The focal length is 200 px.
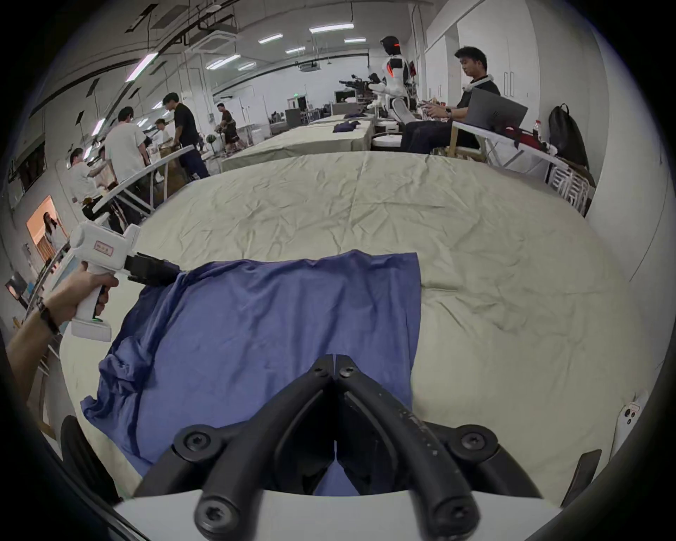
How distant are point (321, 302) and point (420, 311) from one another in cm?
12.3

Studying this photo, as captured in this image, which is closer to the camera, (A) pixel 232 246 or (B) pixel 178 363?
(B) pixel 178 363

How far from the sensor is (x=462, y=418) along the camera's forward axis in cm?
13.4

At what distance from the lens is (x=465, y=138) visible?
0.991m

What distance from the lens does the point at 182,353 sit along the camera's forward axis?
208 mm

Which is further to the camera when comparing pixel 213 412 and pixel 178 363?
pixel 178 363

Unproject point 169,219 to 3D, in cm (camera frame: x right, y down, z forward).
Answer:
(-61.4, -18.7, 54.0)

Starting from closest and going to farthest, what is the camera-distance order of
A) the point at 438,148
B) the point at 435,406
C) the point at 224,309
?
the point at 435,406 → the point at 224,309 → the point at 438,148

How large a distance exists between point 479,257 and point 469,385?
0.206 meters

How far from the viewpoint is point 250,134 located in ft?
16.915

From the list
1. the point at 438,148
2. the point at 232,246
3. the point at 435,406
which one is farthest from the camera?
the point at 438,148

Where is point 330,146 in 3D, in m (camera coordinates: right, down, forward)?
(-0.053, -0.798, 1.120)

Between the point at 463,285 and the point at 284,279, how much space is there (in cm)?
25.3

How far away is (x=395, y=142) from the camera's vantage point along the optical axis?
1.662 meters

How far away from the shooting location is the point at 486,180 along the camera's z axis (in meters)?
0.498

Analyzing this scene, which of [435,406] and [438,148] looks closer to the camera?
[435,406]

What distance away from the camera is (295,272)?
0.283 meters

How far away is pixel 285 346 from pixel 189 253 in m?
0.337

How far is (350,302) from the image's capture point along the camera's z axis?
24.5 cm

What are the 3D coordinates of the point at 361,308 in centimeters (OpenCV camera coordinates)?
(2.8, 4.5, 23.7)

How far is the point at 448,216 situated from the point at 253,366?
42.1cm

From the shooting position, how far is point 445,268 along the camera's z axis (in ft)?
0.873

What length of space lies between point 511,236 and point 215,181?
108.7 centimetres
